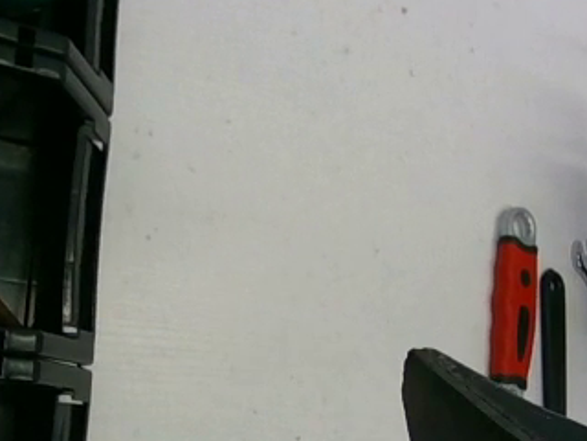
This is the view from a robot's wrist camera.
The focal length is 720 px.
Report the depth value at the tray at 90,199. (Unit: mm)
Approx. 330 millimetres
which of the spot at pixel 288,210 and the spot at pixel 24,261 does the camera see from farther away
The spot at pixel 288,210
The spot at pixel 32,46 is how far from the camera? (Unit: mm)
Approx. 279 millimetres
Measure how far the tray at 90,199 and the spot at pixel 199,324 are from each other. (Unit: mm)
Approx. 96 millimetres
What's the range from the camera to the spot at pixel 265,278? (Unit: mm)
Approx. 415 millimetres
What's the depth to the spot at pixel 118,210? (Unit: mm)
Approx. 370 millimetres
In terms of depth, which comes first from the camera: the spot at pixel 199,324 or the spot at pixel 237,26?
The spot at pixel 199,324
